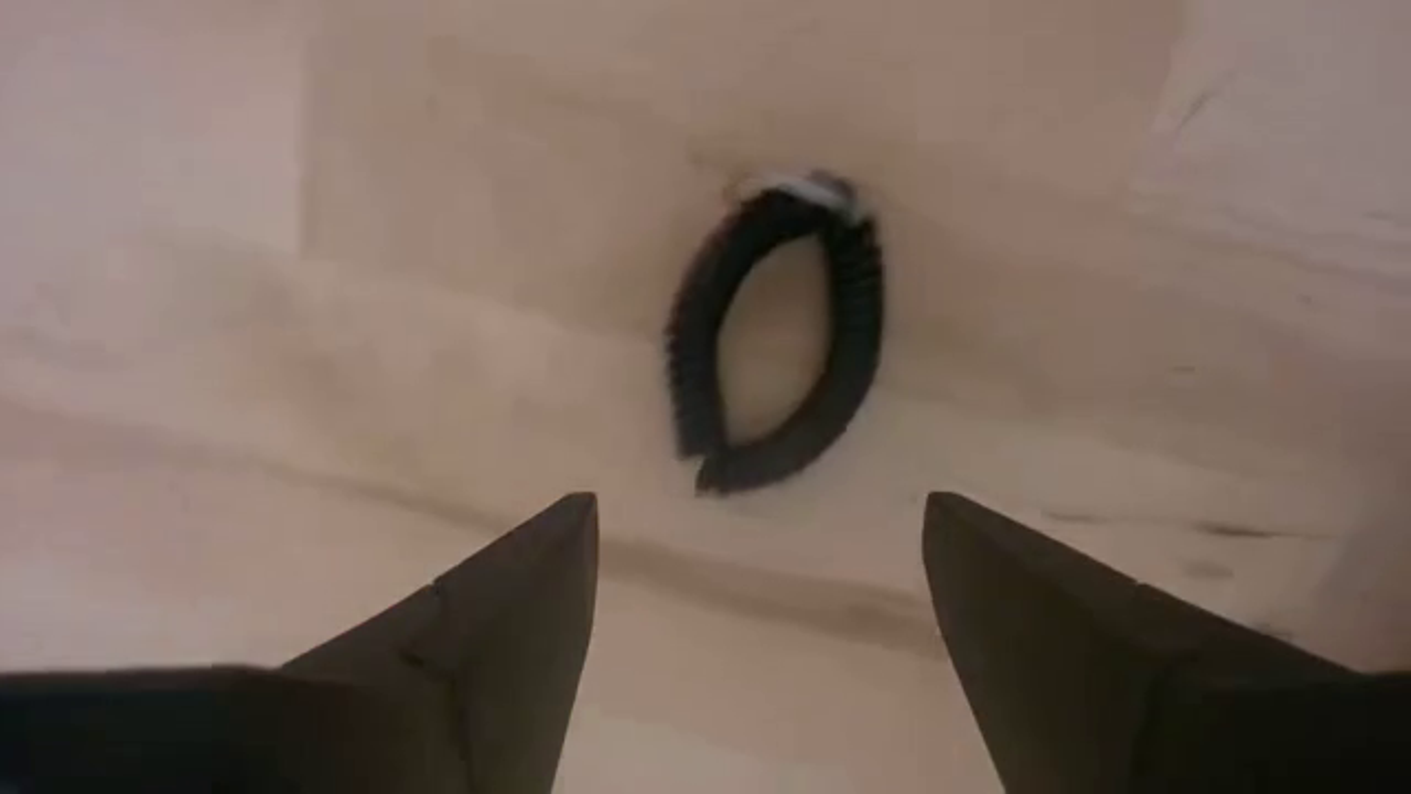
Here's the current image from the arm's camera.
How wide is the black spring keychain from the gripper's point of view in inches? 1.8 inches
